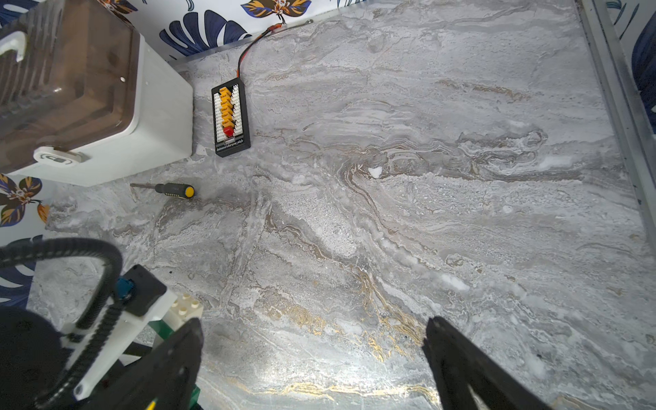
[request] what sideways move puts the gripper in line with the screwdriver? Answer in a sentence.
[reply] Seen from the wrist camera, the screwdriver is offset from the fingertips by 27.7 cm to the left.
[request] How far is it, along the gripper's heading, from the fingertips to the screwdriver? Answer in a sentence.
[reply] Along the gripper's pointing direction, the screwdriver lies ahead of the fingertips by 33.5 cm.
